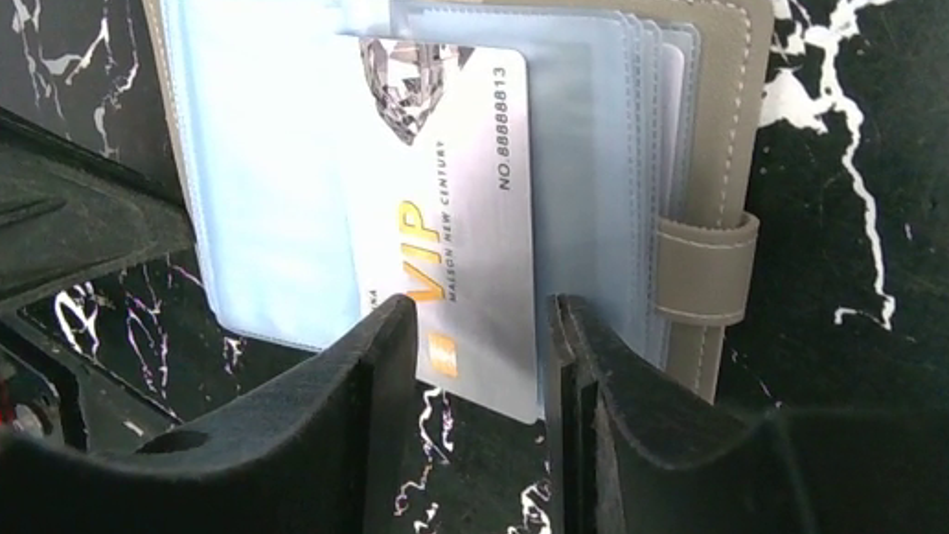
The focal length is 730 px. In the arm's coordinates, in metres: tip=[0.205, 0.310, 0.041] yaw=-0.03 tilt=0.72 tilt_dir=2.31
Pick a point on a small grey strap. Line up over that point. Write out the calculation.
Small grey strap: at (703, 264)
Spot straight below the gripper: (504, 287)
Gap right in the image ≈ 0.042 m
Gap up in the image ≈ 0.014 m
Image right, in the arm's axes = (cos(yaw), sin(yaw)) = (cos(-0.03), sin(-0.03)) = (1.000, -0.030)
Image up, in the arm's axes = (-sin(yaw), cos(yaw)) = (0.030, 1.000)
Move = gap right * image right + gap up * image up = 0.042 * (1.000, -0.030) + 0.014 * (0.030, 1.000) = (0.042, 0.013) m
Target = tip + move = (0.205, 0.310) + (0.042, 0.013) = (0.247, 0.323) m
Distance to move = sqrt(0.042^2 + 0.013^2) = 0.044 m
Lined up already (within 0.02 m)? 0.044 >= 0.02, so no
